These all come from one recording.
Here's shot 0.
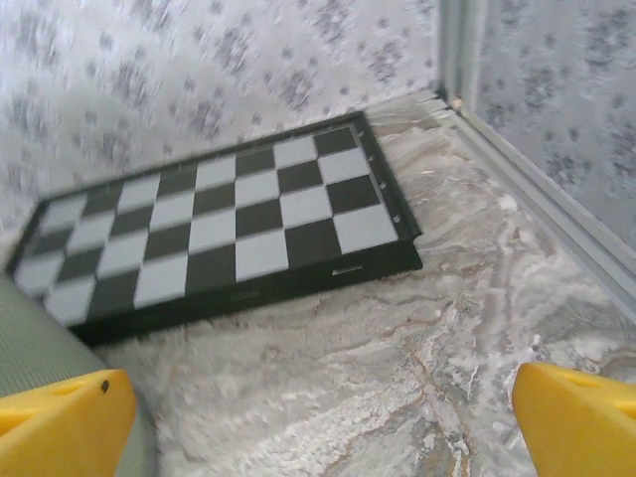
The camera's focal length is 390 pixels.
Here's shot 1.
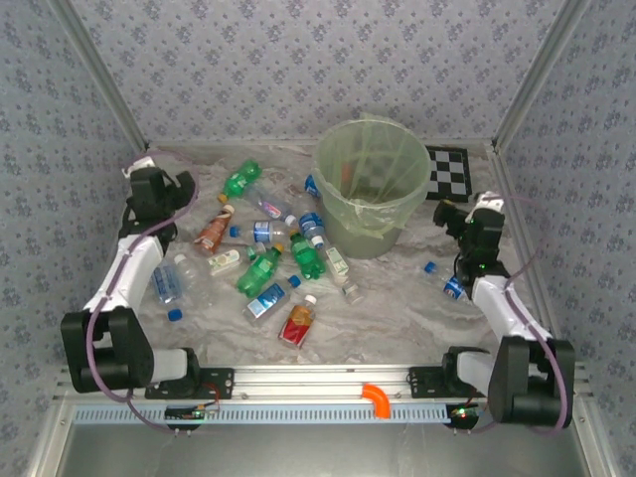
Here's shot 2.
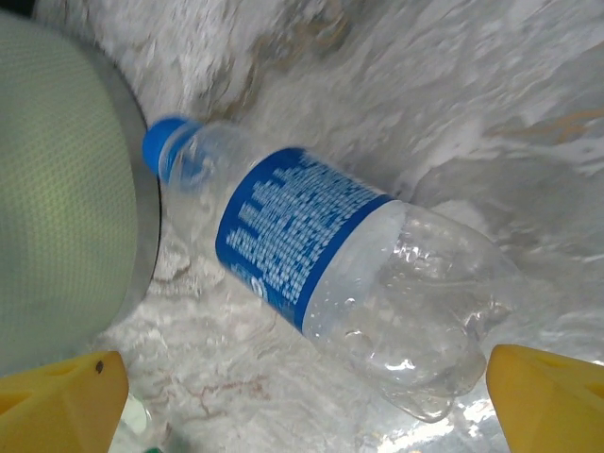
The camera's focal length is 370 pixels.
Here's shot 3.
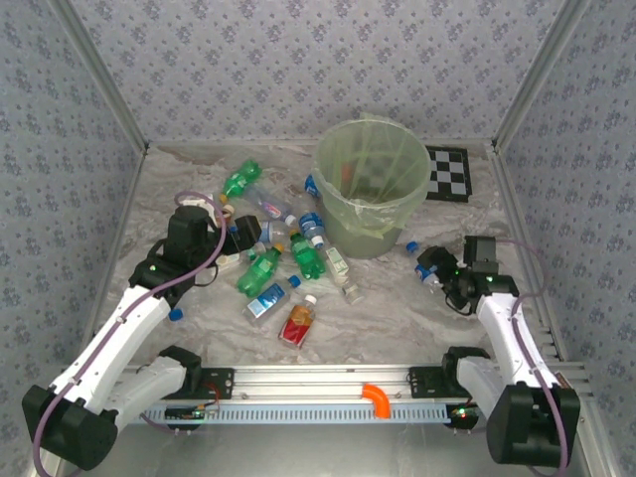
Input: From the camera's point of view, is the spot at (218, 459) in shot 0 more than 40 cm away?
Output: no
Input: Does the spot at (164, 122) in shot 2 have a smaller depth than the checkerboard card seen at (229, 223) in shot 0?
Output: yes
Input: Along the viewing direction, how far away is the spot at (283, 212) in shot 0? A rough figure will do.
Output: 32 cm
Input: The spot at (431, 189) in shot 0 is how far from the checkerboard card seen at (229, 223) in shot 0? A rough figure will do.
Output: 19 cm
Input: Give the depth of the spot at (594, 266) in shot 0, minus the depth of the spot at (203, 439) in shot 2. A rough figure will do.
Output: 4 cm
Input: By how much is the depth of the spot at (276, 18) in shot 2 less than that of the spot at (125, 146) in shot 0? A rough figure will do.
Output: 30 cm
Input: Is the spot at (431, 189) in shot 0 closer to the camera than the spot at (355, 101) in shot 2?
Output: no
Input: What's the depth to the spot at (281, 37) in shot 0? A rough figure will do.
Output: 43 cm
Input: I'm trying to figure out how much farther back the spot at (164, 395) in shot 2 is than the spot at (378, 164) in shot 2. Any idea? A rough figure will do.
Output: 10 cm
